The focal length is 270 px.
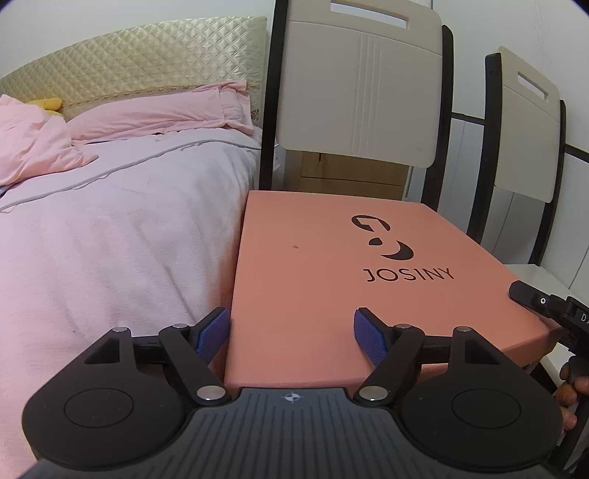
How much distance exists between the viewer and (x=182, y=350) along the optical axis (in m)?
0.079

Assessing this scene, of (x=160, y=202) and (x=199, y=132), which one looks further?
(x=199, y=132)

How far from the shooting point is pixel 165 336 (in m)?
0.087

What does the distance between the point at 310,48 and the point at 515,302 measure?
0.451 m

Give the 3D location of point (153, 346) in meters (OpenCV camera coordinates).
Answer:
(-0.049, 0.035, 0.083)

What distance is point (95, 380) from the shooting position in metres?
0.054

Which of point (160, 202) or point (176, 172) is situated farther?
point (176, 172)

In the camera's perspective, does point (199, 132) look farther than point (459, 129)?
No

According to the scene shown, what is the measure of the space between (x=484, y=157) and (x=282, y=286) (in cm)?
54.5

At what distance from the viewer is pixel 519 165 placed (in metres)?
0.456

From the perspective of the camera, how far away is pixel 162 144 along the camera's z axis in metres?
0.406

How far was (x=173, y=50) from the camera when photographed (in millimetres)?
873

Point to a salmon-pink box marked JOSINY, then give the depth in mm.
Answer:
[331, 265], 201 mm

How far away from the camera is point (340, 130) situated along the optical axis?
0.430 metres

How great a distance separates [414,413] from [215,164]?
37.9 centimetres

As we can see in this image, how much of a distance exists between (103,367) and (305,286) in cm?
13.1

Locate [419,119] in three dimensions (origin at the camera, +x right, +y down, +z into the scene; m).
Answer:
(0.228, -0.230, 0.424)

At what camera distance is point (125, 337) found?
0.081 m
